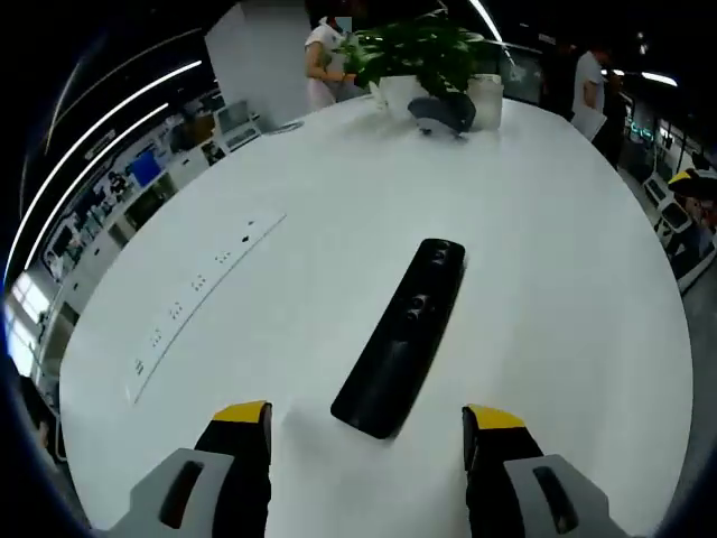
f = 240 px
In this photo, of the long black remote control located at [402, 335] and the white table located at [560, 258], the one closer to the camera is the long black remote control.
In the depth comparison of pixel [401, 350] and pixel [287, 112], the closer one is pixel [401, 350].
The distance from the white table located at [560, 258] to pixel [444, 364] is 0.171 m.
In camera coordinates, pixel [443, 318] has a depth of 0.157 m.
